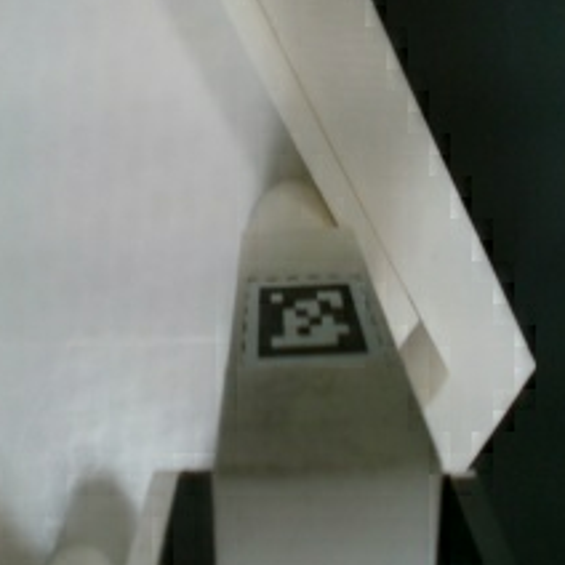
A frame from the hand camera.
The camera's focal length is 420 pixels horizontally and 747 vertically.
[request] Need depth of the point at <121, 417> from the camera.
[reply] 6.1 in from the camera.
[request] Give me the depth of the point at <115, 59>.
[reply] It's roughly 5.1 in from the lens.
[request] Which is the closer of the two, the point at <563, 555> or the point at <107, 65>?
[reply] It looks like the point at <107, 65> is nearer.
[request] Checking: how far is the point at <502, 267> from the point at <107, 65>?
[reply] About 5.5 in.
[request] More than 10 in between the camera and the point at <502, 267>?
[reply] No
